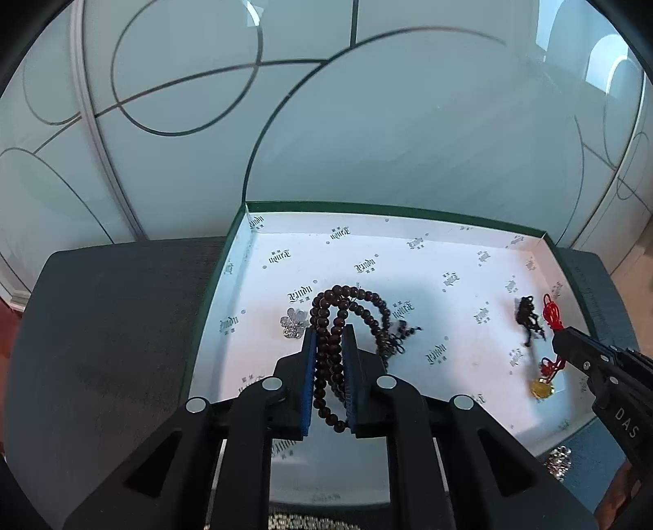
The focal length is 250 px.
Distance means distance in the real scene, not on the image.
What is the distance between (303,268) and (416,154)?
149 mm

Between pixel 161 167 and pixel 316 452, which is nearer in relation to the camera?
pixel 316 452

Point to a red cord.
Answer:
(551,313)

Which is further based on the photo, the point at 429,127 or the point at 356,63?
the point at 429,127

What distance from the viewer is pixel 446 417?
0.061 meters

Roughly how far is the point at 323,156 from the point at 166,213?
0.190m

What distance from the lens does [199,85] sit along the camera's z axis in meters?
0.142

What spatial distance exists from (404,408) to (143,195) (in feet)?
1.004

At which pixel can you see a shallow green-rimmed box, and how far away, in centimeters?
(367,210), 21.0 centimeters

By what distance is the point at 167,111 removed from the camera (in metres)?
0.152

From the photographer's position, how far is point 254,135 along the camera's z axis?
0.188m

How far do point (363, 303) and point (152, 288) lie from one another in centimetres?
18.4

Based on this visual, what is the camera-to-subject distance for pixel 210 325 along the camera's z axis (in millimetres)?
145

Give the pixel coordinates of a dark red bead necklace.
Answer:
[347,298]

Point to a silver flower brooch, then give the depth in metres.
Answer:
(294,322), 0.172 metres

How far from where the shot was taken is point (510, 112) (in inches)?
6.21

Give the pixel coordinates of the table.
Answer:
(101,326)

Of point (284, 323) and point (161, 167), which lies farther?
point (161, 167)

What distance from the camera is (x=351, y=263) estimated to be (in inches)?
8.21

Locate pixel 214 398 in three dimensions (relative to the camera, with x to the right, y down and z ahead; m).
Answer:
(-0.073, 0.080, 0.132)

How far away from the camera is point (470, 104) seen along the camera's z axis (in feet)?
0.527

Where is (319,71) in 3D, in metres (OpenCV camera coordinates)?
(-0.007, -0.156, 0.147)
